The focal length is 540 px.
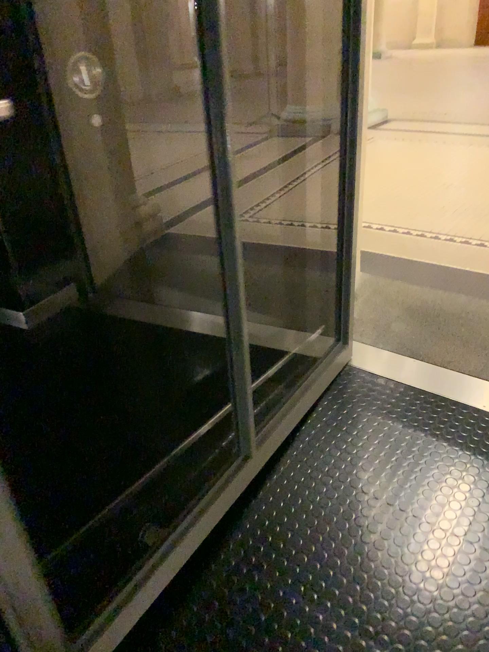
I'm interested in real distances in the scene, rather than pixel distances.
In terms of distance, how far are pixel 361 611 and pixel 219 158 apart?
1.02m

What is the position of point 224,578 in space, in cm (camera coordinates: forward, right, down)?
(130, -5, 62)

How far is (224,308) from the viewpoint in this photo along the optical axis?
1.25 meters

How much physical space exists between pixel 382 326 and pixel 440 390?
47 centimetres

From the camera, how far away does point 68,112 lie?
0.99 metres

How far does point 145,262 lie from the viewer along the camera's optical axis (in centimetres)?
121

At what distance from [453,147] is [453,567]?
163 inches

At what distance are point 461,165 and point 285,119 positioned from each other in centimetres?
325

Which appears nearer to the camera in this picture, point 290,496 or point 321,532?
point 321,532

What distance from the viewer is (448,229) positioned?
3121 millimetres

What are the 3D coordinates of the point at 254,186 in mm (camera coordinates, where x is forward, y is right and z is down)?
(1376, 29, -338)

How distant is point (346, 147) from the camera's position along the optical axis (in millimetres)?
1856

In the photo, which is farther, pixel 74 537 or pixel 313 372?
pixel 313 372

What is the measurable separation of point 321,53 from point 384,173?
8.86ft

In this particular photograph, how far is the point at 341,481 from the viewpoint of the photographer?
1.51 m

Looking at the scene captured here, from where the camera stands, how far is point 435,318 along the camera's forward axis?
7.31 feet

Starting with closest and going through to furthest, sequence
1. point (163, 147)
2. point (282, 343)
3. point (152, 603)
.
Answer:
point (163, 147) → point (152, 603) → point (282, 343)

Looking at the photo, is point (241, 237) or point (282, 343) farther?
point (282, 343)

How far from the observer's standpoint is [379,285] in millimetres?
2570

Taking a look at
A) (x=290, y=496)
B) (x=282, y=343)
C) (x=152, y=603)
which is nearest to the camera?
(x=152, y=603)

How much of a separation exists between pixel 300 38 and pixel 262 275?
672mm

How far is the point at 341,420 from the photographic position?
1727 millimetres

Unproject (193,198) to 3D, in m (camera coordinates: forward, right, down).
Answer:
(1.12, -0.10, -0.25)
